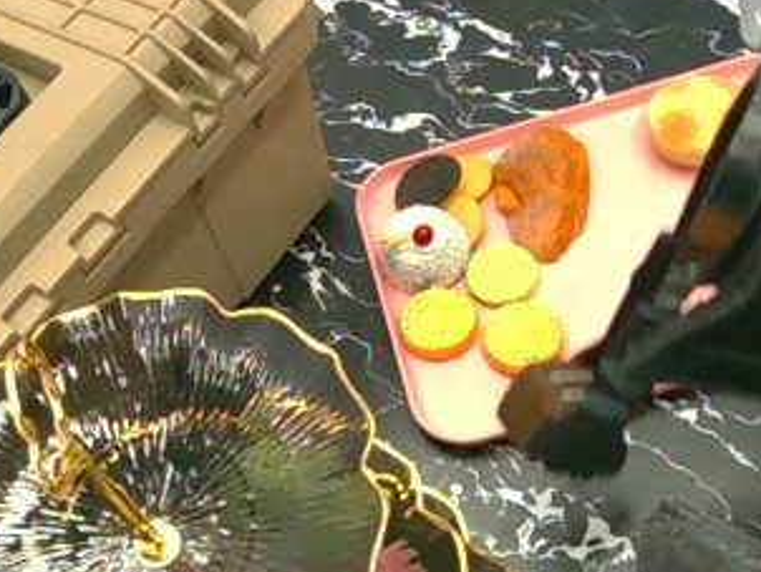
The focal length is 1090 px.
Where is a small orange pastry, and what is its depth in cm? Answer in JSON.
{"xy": [522, 333], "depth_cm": 64.8}
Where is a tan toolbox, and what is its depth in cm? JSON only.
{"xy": [31, 149], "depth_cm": 52.0}
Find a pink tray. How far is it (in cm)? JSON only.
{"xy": [641, 187], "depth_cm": 69.5}
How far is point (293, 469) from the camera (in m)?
0.36
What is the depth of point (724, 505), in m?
0.58
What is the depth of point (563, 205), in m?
0.68
